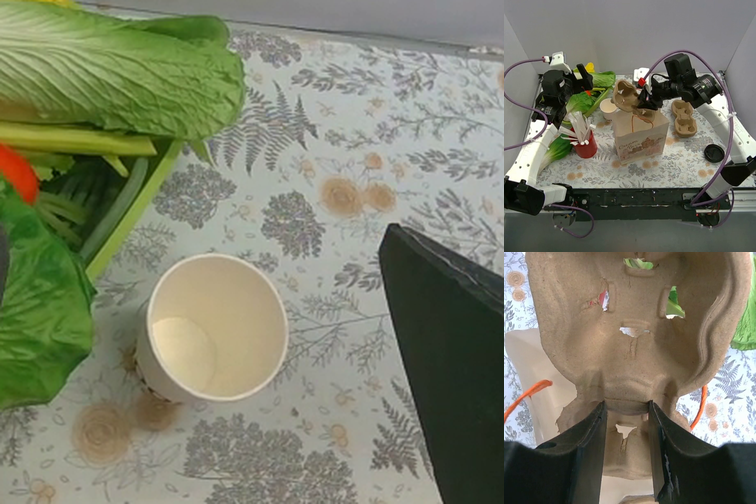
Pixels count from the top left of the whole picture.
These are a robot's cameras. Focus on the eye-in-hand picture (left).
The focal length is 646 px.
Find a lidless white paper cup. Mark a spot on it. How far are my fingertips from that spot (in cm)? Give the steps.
Where the fingertips would meet: pixel (194, 240), depth ≈ 14.9 cm
Lidless white paper cup: pixel (214, 329), depth ≈ 47.1 cm
Forward = object depth − fingertip depth = 47.1 − 14.9 = 32.2 cm
Right of the fingertips ≈ 1.1 cm
Down from the fingertips ≈ 10.4 cm
Distance = √(forward² + right² + down²) = √(32.2² + 1.1² + 10.4²) = 33.9 cm
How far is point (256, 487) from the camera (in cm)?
45.0
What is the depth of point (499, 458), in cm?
9.2
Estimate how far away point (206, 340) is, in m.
0.484
